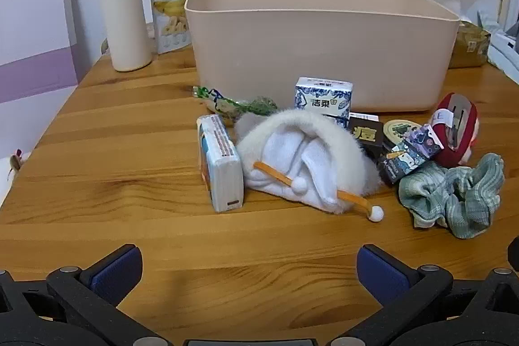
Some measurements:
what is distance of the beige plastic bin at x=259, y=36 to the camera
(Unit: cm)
28.6 cm
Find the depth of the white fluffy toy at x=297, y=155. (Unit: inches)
9.8 in
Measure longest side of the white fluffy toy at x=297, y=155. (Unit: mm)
120 mm
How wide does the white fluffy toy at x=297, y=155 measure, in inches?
2.6 in
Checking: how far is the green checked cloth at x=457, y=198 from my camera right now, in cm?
22.4 cm
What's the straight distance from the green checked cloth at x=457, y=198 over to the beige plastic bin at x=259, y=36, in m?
0.216 m
